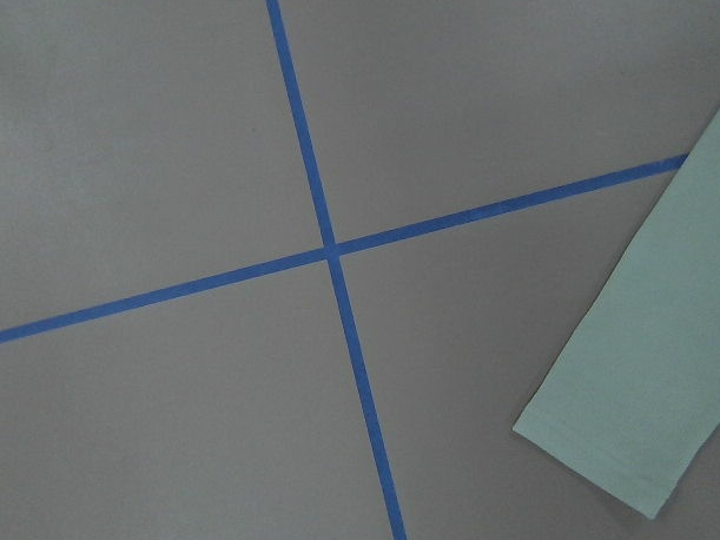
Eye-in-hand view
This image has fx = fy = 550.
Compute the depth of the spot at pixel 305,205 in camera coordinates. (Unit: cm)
44.6
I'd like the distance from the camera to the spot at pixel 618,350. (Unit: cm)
41.9
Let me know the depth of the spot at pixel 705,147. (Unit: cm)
42.5
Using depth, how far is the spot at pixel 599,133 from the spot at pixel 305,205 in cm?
23.9
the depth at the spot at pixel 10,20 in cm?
47.7
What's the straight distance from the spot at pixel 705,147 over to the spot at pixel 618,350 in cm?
17.2
